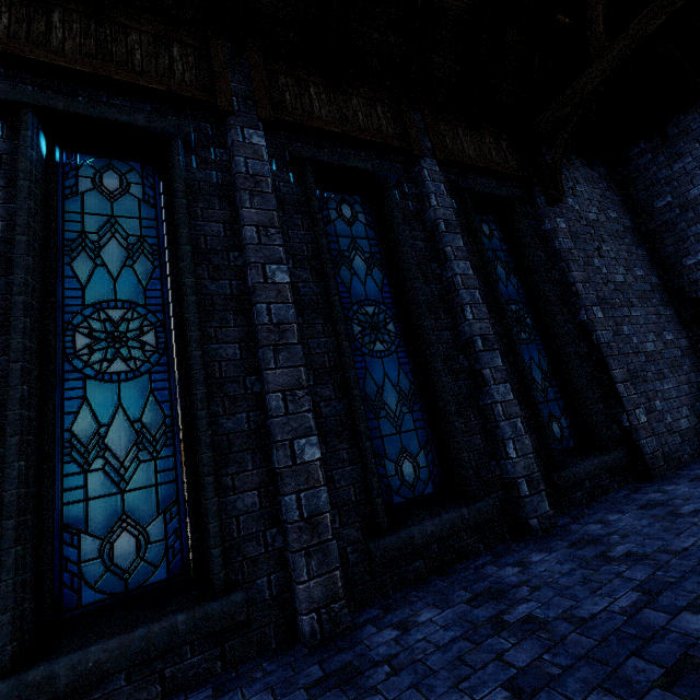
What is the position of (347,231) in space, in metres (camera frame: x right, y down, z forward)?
(-0.04, -1.78, 5.26)

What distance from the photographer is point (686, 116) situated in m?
7.80

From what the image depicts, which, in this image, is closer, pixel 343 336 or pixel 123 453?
pixel 123 453

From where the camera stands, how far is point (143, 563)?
3.05 m

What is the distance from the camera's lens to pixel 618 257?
7754 millimetres

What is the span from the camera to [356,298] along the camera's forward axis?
4930mm

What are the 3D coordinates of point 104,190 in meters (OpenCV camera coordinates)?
(-2.76, -1.79, 3.94)

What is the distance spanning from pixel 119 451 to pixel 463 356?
430cm

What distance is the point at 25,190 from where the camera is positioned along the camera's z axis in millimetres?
3275

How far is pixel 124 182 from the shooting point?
407 cm

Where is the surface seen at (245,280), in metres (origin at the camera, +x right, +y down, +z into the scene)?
(-1.21, -0.80, 4.05)

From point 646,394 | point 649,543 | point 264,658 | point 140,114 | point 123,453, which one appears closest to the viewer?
point 264,658

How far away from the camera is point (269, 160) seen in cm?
477

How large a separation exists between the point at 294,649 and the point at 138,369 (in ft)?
9.59

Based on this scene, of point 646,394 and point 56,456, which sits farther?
point 646,394

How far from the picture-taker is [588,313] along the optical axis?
253 inches

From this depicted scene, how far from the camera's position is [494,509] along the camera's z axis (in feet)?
14.0

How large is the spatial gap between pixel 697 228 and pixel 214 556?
11.0 metres

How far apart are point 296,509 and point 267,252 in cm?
273

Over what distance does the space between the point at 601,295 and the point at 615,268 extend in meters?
1.19

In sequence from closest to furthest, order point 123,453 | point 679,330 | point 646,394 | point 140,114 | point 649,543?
1. point 123,453
2. point 649,543
3. point 140,114
4. point 646,394
5. point 679,330

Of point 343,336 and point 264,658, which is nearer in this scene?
point 264,658

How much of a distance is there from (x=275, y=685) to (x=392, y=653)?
2.89ft
